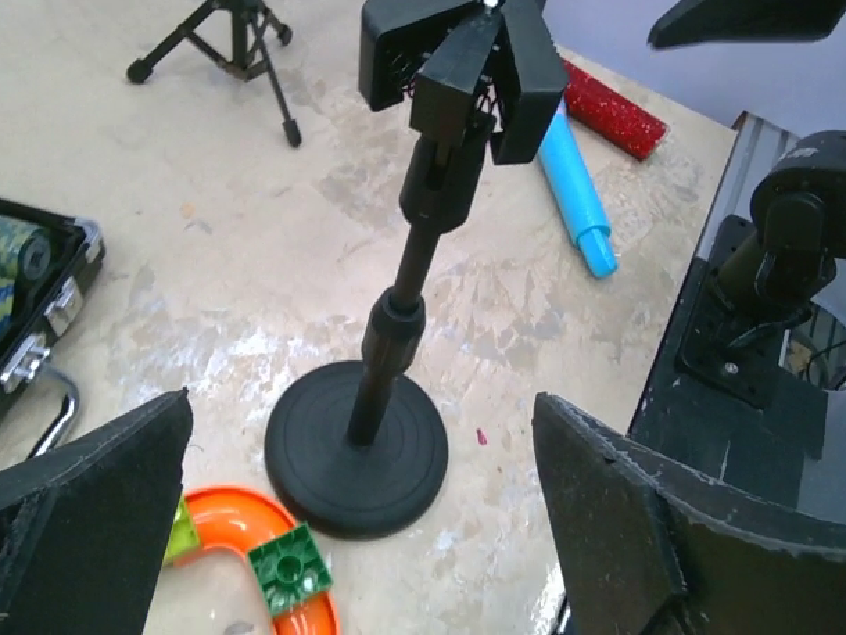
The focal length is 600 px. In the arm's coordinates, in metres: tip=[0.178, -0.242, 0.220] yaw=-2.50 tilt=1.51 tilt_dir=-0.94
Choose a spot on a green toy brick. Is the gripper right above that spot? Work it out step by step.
Green toy brick: at (287, 564)
Going straight down, the gripper lands at: (319, 583)
Offset right in the image ≈ -0.016 m
Offset up in the image ≈ 0.010 m
Image right, in the arm's axes = (cos(yaw), sin(yaw)) = (cos(-2.50), sin(-2.50)) = (-0.801, -0.598)
Image up, in the arm's axes = (-sin(yaw), cos(yaw)) = (0.598, -0.801)
Move = offset right × image right + offset up × image up = -0.016 × (-0.801, -0.598) + 0.010 × (0.598, -0.801) = (0.019, 0.002) m
Target = tip + move = (0.178, -0.242) + (0.019, 0.002) = (0.197, -0.240) m
Length of the move = √(0.019² + 0.002²) = 0.019 m
Lined up (within 0.02 m)? 0.019 < 0.02, so yes
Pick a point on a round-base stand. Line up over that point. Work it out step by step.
Round-base stand: at (357, 490)
Going straight down, the gripper lands at: (319, 583)
Offset right in the image ≈ 0.018 m
Offset up in the image ≈ 0.054 m
Image right, in the arm's axes = (cos(yaw), sin(yaw)) = (cos(-2.50), sin(-2.50)) = (-0.801, -0.598)
Image up, in the arm's axes = (-sin(yaw), cos(yaw)) = (0.598, -0.801)
Move = offset right × image right + offset up × image up = 0.018 × (-0.801, -0.598) + 0.054 × (0.598, -0.801) = (0.018, -0.054) m
Target = tip + move = (0.178, -0.242) + (0.018, -0.054) = (0.196, -0.296) m
Length of the move = √(0.018² + (-0.054)²) = 0.057 m
Lined up already (within 0.02 m)? 0.057 ≥ 0.02, so no
